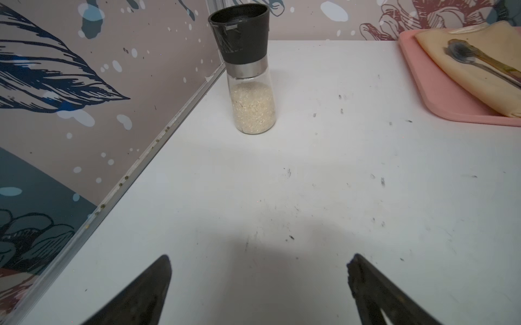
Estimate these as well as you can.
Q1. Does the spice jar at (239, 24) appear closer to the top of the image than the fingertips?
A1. Yes.

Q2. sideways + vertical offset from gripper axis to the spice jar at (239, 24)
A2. Left by 1.8 centimetres and up by 11.5 centimetres.

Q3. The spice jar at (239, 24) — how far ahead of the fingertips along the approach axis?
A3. 13.6 centimetres.

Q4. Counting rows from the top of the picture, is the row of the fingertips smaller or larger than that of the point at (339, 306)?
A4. Smaller.

